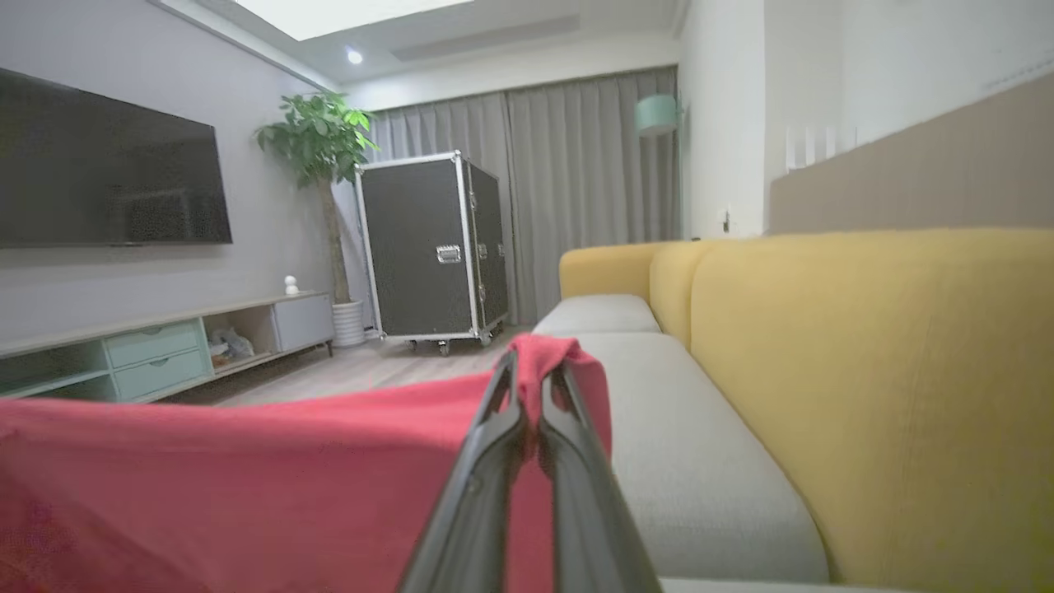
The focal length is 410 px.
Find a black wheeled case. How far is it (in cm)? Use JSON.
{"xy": [429, 248], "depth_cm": 261.3}
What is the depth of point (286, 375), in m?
2.597
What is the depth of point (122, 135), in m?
1.878
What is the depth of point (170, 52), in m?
2.178
